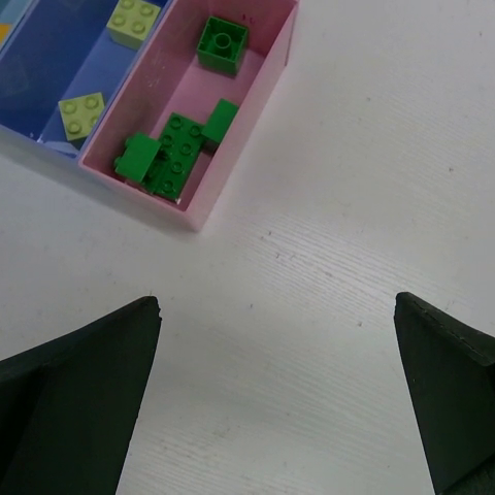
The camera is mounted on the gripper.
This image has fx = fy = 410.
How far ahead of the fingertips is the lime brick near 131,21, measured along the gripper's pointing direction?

Around 0.254 m

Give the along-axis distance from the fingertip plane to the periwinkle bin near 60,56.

Around 0.217 m

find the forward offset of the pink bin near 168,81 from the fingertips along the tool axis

Around 0.215 m

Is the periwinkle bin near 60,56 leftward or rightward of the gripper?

Left

